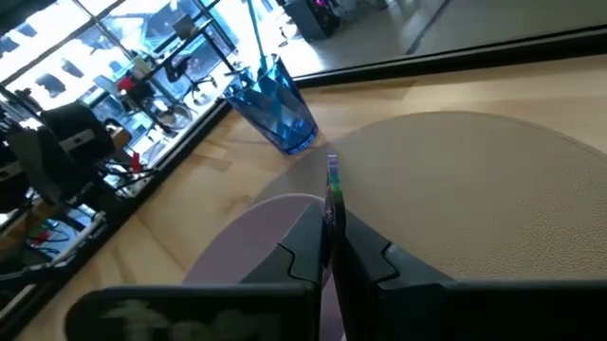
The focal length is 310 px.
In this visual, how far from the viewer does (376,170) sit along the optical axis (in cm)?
31.2

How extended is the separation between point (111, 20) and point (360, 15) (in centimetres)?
310.9

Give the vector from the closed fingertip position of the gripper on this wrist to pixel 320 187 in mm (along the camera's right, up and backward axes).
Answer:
(9, -2, -235)

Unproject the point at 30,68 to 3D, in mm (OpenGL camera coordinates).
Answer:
(-3252, 1198, -3675)

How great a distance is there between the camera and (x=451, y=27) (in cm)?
210.1

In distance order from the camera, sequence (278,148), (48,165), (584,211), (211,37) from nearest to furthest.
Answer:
1. (584,211)
2. (48,165)
3. (278,148)
4. (211,37)

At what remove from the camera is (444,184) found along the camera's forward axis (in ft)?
0.836

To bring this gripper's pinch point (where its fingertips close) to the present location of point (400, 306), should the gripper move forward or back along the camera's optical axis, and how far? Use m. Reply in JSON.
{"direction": "back", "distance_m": 0.056}

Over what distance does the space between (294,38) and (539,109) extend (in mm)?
4174

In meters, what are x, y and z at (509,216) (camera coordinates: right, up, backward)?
(0.140, -0.032, -0.208)

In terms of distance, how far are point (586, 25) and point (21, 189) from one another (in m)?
0.525

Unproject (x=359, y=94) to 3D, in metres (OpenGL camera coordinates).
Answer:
(0.081, 0.105, -0.437)

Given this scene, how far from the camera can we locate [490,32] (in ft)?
5.990

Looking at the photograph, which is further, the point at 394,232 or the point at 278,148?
the point at 278,148

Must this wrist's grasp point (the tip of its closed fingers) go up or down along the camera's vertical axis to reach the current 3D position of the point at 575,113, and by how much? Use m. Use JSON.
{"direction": "up", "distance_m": 0.061}

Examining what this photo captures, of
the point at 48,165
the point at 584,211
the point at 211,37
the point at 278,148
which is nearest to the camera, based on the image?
the point at 584,211

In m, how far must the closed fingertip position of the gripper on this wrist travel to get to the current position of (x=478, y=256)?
0.145

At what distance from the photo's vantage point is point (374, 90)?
0.422 meters

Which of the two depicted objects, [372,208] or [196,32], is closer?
[372,208]

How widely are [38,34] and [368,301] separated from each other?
5081mm

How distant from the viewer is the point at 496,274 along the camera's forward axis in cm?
18.9

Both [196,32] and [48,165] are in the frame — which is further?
[196,32]

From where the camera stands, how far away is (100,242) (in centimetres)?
58.6

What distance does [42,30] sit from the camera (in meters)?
3.686

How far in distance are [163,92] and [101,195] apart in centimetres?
393.2

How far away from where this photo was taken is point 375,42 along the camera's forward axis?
2654 millimetres

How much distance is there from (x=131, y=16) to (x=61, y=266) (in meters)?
4.399
